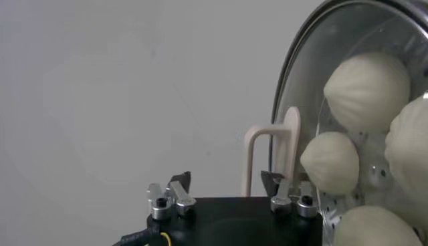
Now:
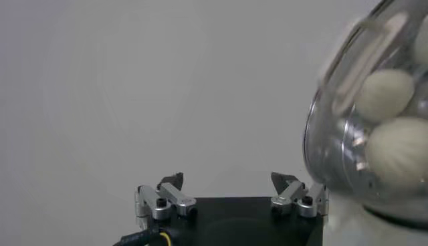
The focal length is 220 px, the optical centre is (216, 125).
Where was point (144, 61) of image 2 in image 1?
[93, 174]
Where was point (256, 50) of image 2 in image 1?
[200, 121]
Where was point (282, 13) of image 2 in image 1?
[210, 77]
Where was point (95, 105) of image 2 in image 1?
[58, 236]
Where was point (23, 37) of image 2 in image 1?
out of view
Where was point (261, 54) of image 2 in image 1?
[206, 123]
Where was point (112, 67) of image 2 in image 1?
[62, 192]
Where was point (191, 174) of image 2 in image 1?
out of view
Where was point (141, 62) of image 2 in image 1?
[90, 176]
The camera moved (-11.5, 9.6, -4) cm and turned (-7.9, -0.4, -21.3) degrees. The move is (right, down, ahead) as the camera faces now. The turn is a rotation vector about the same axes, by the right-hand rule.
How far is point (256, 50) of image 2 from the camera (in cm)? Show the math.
In image 1: (200, 121)
Lens distortion: small
Corrected for the turn = (200, 121) rotated by (7.9, 0.4, 21.3) degrees = (210, 86)
Shift in x = 210 - 256 = -46 px
Pixels from centre = 210 - 216 = -6 px
Depth = (focal length * move right - pixels from centre * move ahead) / shift = (220 * (-11.5) - (-6) * (-4)) / (-46) = (-2530 - 24) / (-46) = -2554 / (-46) = 55.5 cm
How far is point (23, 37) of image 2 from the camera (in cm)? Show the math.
In image 1: out of view, so can't triangulate
Estimated depth ≈ 56.7 cm
